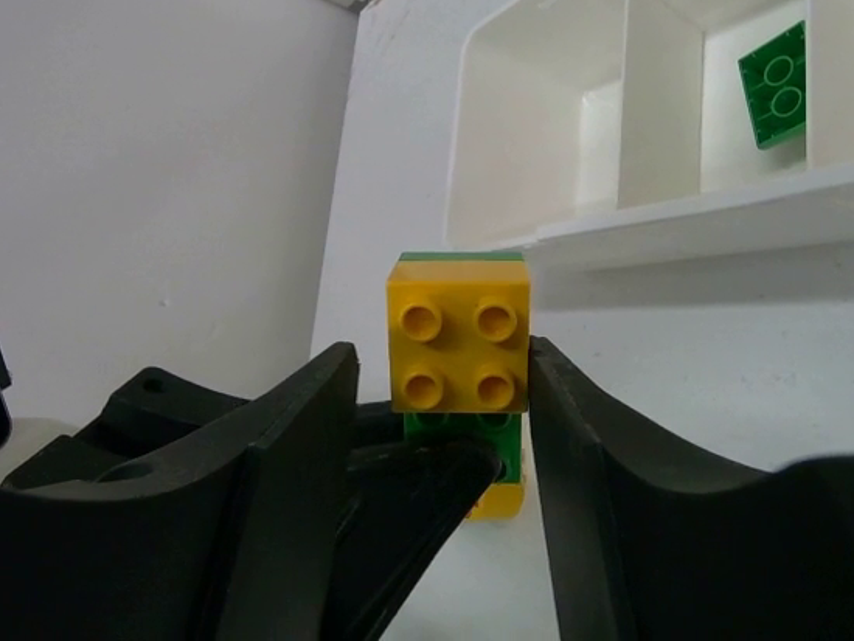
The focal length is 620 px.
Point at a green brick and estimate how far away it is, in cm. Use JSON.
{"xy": [772, 73], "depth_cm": 26.8}
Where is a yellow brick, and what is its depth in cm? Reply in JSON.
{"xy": [457, 314], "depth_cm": 13.7}
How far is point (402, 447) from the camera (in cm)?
15.6
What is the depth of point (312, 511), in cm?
10.6
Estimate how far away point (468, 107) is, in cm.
36.3
